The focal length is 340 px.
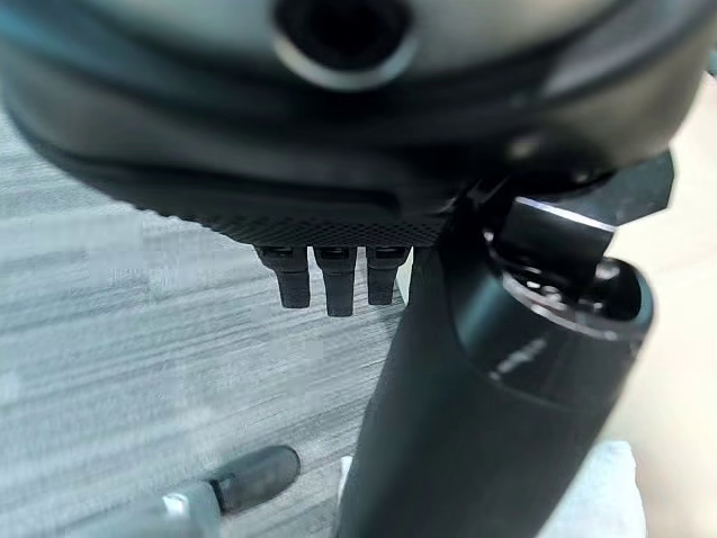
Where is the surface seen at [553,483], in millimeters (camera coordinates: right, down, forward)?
(40, 45, 67)

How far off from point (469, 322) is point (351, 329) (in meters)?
0.528

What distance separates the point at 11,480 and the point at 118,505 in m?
0.139

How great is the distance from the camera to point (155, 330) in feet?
1.723

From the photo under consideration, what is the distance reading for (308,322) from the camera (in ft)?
1.870

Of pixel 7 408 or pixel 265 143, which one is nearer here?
pixel 265 143

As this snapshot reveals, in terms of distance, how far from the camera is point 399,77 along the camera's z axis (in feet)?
0.148

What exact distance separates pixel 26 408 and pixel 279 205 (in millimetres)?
625

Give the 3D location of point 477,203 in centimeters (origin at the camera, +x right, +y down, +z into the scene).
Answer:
(2.4, -1.3, 6.7)

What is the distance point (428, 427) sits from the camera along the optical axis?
0.235ft

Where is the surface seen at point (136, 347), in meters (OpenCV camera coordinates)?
(-0.324, 0.115, 0.514)

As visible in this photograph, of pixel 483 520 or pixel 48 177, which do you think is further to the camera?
pixel 48 177

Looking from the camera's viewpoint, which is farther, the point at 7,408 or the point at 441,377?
the point at 7,408

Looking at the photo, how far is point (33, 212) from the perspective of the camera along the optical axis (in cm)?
54.5

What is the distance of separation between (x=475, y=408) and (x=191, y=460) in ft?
1.812

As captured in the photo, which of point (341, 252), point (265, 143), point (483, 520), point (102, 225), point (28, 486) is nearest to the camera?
point (265, 143)

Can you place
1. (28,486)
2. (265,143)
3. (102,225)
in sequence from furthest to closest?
(102,225)
(28,486)
(265,143)

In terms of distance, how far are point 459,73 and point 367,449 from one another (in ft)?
0.291

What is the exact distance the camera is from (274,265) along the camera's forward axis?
0.431 feet

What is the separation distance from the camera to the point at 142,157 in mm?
54

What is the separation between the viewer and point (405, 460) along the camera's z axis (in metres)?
0.077

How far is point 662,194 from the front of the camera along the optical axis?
6.1cm

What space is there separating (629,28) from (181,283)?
1.966 ft
